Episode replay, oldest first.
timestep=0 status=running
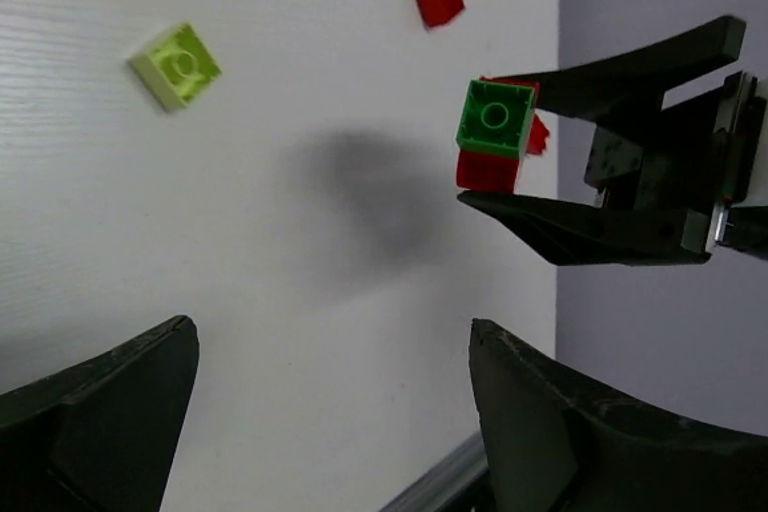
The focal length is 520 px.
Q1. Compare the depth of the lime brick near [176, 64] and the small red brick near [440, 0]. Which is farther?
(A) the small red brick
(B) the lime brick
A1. (A) the small red brick

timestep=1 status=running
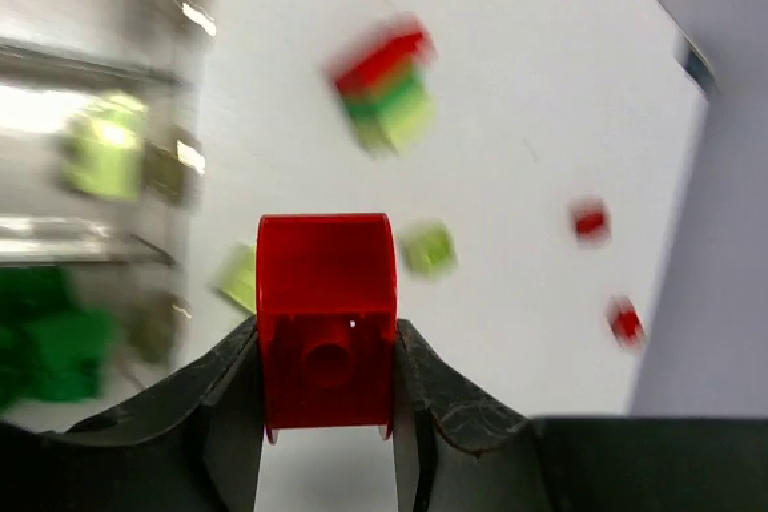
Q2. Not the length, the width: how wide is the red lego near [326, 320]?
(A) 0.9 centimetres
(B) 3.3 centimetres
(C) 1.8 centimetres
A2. (B) 3.3 centimetres

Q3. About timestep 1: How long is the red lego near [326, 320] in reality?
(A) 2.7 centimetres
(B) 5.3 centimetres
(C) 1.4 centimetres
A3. (B) 5.3 centimetres

